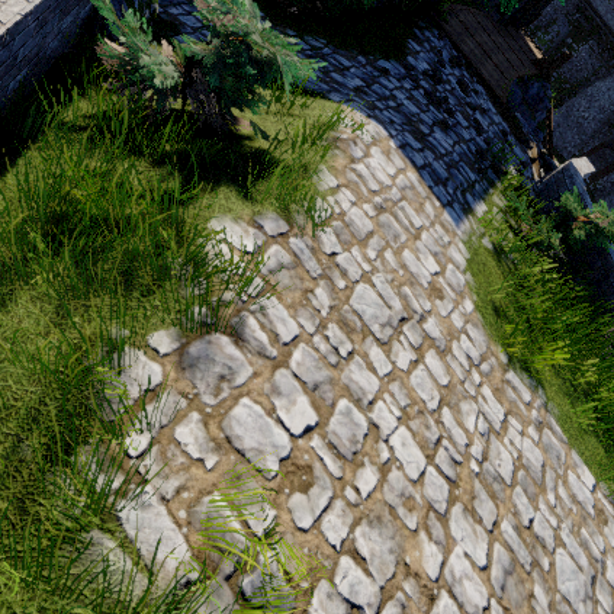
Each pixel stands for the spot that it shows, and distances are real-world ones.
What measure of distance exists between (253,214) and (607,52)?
162 ft

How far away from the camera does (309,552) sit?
261 cm

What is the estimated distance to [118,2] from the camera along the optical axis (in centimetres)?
492

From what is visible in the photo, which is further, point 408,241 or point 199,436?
point 408,241

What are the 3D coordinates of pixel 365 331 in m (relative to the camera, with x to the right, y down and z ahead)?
(0.46, 0.19, 3.80)

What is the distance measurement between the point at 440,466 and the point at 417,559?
0.75 metres

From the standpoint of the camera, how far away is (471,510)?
3676 mm

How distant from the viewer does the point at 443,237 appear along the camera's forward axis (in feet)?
18.5

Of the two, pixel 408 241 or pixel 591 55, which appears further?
pixel 591 55

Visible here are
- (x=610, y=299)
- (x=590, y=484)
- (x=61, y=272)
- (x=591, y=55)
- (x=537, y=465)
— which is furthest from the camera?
(x=591, y=55)

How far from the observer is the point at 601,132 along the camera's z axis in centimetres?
4006

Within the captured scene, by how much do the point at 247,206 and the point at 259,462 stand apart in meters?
1.98

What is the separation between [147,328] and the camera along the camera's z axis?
8.95 ft

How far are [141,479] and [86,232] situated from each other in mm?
1502

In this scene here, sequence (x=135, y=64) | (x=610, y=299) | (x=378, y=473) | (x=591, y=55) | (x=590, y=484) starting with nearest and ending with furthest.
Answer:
(x=378, y=473)
(x=135, y=64)
(x=590, y=484)
(x=610, y=299)
(x=591, y=55)

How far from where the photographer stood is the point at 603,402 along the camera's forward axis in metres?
5.99

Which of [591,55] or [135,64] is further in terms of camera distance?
[591,55]

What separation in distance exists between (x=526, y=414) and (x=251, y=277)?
3.52 m

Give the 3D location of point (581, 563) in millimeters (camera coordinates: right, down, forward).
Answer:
(2366, 2214, 4375)

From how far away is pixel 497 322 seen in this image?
5.51 m

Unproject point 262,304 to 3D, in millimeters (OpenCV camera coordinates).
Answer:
(-317, -28, 3180)

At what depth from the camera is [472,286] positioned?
5539mm

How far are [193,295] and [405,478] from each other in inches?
76.6
